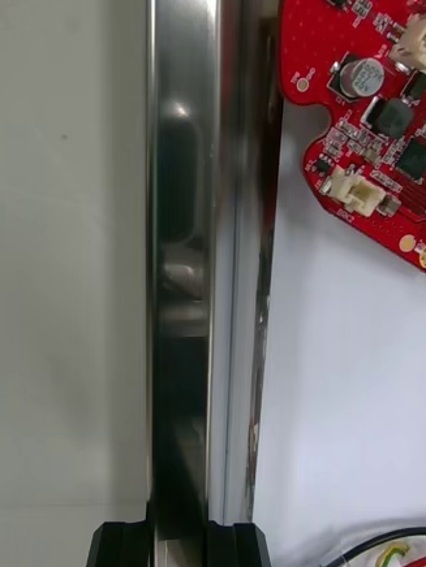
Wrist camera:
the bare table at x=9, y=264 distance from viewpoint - 4.3 inches
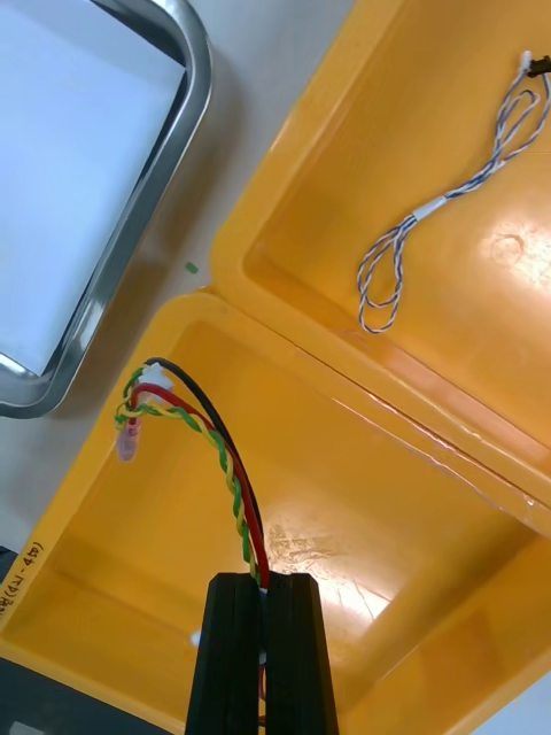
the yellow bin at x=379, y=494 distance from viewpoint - 13.3 inches
